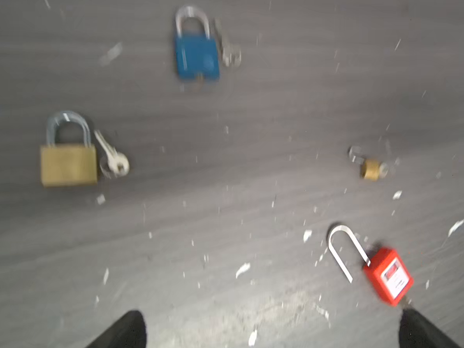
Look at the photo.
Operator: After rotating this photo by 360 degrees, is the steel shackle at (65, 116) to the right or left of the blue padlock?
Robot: left
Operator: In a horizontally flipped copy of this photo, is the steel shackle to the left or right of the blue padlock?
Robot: right
